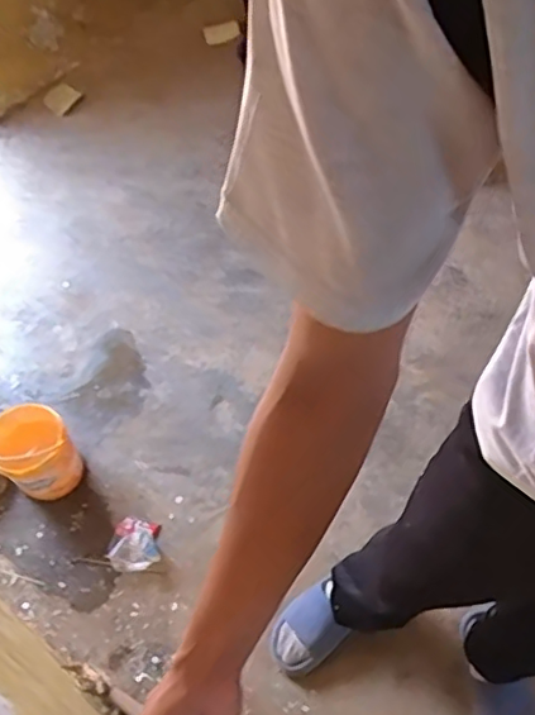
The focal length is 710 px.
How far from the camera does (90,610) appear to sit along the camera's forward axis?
133.2 cm

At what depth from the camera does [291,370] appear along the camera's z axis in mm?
444

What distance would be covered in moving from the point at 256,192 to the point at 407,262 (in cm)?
8.2

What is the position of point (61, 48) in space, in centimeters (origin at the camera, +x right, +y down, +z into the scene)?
(-57.1, -84.9, 217.9)

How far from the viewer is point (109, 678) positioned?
4.038 ft

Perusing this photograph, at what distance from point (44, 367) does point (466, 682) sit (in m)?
1.12

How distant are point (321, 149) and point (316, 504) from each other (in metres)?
0.26

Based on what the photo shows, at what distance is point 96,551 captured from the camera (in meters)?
1.40

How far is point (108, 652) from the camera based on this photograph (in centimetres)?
128.9

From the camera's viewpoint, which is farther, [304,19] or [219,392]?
[219,392]

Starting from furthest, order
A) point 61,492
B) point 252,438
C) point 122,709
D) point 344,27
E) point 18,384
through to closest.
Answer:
1. point 18,384
2. point 61,492
3. point 122,709
4. point 252,438
5. point 344,27

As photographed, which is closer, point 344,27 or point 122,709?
point 344,27

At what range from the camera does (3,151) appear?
6.601 ft

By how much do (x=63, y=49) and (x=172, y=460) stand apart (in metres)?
1.32

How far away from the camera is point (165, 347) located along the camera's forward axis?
1.66m

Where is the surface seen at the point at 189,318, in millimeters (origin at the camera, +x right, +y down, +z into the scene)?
(-181, -84, 1709)

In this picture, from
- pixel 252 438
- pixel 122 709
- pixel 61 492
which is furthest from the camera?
pixel 61 492

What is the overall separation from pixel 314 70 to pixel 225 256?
1537 millimetres

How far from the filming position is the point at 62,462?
140.9 centimetres

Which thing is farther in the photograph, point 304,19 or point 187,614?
point 187,614

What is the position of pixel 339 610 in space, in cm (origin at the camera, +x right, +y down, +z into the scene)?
(12.9, 45.6, 121.6)

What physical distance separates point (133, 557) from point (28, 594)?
20.9 centimetres

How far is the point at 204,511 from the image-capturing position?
1.43 meters
